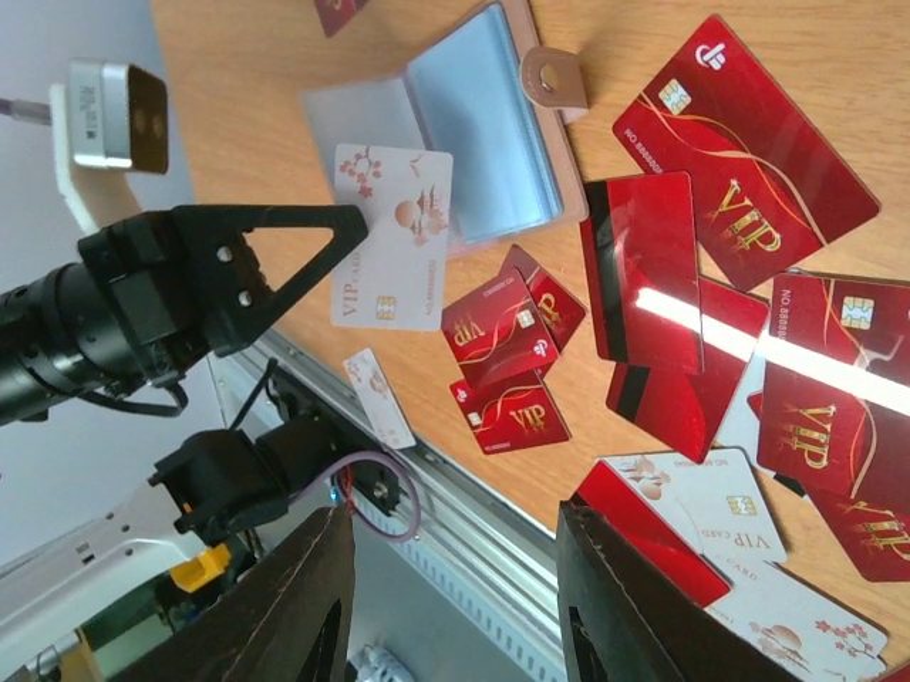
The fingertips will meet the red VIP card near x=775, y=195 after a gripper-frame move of 11.1 cm right, 3.2 cm up and 12.5 cm forward.
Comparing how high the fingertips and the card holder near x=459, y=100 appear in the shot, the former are lower.
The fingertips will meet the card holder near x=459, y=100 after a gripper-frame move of 0.2 cm right, 5.8 cm up and 21.6 cm forward.
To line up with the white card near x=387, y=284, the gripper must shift left.
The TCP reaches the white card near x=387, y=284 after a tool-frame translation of 3.3 cm left, 2.3 cm down and 18.4 cm forward.
